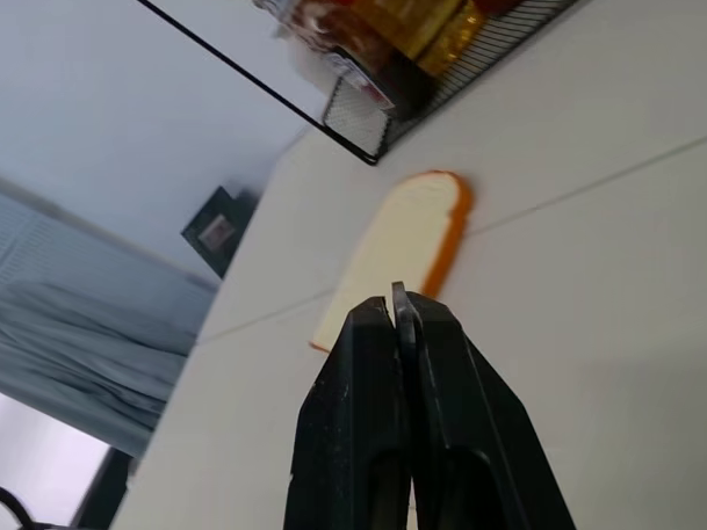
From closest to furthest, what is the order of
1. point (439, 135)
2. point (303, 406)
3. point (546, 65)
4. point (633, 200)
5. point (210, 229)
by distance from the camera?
point (303, 406) < point (633, 200) < point (546, 65) < point (439, 135) < point (210, 229)

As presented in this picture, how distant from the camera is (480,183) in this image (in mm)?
281

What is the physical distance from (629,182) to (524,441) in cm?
16.6

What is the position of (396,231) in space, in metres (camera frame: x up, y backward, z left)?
(0.023, -0.316, -0.029)

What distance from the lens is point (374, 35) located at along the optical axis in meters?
0.376

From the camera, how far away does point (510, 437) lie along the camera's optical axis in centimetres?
6.3

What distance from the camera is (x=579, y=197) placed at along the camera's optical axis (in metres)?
0.208

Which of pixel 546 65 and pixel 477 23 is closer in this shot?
pixel 546 65

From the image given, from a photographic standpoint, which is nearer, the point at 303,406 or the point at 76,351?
the point at 303,406

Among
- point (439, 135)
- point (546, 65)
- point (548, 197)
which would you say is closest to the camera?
point (548, 197)

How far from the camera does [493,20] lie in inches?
14.75

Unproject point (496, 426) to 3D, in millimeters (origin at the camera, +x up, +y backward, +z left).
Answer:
(-22, -63, -20)

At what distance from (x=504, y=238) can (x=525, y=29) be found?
184mm

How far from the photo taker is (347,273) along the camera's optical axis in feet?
1.141

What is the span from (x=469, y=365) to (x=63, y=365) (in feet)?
4.883

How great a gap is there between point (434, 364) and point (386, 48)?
36.6 cm

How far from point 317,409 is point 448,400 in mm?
19

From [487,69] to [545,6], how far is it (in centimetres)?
5.4

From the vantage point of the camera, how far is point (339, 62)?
0.396m

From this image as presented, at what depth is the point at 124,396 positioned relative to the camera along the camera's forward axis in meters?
1.345

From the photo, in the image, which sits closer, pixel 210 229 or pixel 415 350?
pixel 415 350

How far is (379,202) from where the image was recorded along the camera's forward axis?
1.291ft

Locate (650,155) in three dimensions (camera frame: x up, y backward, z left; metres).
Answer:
(0.045, -0.188, -0.121)
